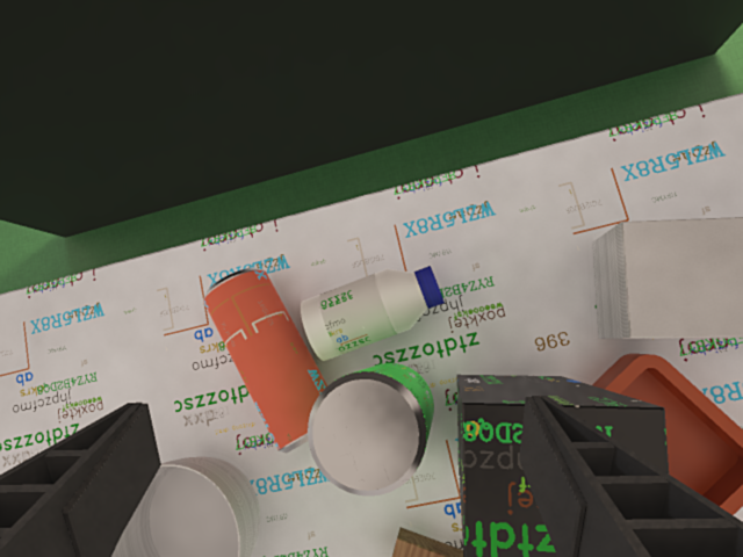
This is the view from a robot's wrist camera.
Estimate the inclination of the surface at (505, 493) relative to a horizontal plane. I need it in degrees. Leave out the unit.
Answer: 0
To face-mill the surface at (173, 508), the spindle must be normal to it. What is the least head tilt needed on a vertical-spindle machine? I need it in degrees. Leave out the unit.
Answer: 0
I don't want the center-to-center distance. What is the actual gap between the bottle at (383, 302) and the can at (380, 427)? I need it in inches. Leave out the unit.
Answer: 0.6
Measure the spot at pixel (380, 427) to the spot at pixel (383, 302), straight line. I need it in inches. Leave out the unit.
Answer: 4.1
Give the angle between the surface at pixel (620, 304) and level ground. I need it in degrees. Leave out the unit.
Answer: 90
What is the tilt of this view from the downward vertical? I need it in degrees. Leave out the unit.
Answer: 12
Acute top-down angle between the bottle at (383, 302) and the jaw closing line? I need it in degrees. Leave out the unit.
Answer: 19
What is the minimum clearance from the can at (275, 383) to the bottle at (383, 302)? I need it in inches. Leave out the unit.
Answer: 0.3
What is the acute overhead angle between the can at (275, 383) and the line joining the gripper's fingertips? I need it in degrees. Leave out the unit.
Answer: 61
